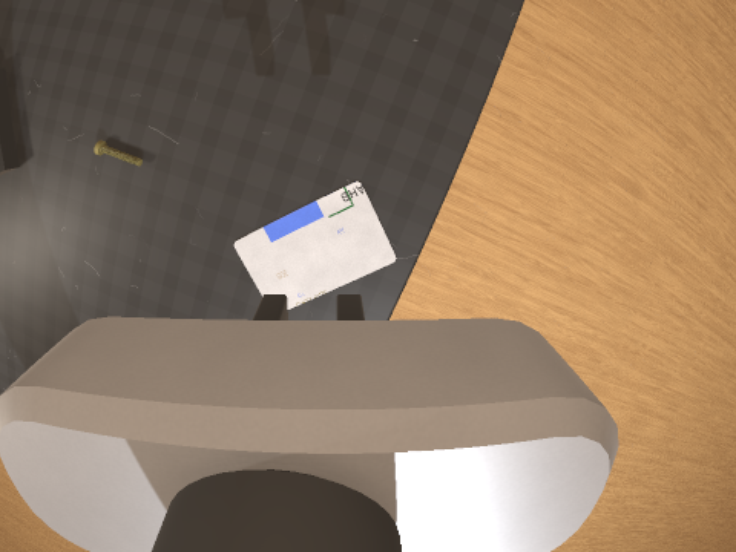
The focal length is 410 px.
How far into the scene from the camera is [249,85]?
211mm

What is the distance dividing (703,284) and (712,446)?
0.911 metres

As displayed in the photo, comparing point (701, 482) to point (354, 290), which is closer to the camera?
point (354, 290)

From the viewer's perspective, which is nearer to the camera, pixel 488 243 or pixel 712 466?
pixel 488 243

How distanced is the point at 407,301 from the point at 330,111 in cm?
75.6

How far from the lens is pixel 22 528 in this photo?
131.2 centimetres

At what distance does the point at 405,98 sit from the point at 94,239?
22.1 centimetres

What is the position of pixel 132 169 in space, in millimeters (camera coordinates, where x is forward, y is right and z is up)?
(222, -146, 67)

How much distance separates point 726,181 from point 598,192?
516 mm

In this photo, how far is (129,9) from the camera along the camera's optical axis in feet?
0.613

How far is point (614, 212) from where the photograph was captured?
35.48 inches

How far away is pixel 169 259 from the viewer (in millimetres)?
243

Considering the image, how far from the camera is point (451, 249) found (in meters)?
0.914

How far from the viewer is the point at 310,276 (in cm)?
25.0

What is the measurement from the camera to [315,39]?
0.204 meters

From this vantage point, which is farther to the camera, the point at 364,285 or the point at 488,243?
the point at 488,243

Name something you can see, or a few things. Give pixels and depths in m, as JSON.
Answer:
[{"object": "card", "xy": [318, 247], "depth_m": 0.244}, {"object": "bolt", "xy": [117, 154], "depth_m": 0.211}]

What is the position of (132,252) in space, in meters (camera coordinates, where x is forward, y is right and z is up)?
(0.239, -0.154, 0.016)
